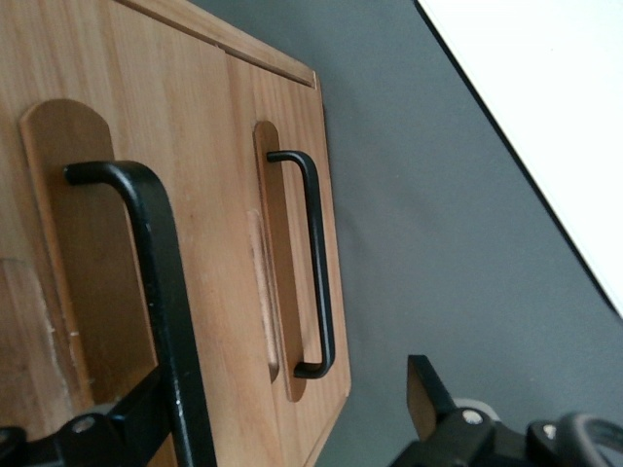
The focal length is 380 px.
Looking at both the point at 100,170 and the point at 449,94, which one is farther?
the point at 449,94

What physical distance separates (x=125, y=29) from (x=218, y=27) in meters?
0.082

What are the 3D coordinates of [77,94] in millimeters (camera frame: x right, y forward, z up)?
(-87, 136, 51)

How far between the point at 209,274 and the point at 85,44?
11.6 centimetres

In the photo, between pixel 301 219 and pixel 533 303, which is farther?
pixel 533 303

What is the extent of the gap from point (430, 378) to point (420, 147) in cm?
27.7

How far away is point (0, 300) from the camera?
0.363 feet

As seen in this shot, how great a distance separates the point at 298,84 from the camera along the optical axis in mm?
330

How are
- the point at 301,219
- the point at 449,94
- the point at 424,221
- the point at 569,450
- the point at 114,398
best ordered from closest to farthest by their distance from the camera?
the point at 569,450 → the point at 114,398 → the point at 301,219 → the point at 449,94 → the point at 424,221

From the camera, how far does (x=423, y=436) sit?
11.6 cm

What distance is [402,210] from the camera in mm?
374

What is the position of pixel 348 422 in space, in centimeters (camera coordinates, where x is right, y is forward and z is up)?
(4.0, 45.0, -22.8)

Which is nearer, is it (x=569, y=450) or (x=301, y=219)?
(x=569, y=450)

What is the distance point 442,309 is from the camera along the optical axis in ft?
1.242

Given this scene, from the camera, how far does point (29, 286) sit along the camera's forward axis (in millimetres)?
117

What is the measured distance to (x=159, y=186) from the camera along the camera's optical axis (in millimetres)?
124

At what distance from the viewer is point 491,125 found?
32.8 centimetres

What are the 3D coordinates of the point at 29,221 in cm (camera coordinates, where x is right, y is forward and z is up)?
(-9.1, 11.8, 0.4)

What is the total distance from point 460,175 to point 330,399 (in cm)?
24.9

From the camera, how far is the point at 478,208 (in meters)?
0.346

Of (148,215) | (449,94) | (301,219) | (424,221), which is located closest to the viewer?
(148,215)

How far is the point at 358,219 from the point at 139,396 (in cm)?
30.5

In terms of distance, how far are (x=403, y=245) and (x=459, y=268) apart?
0.190 ft
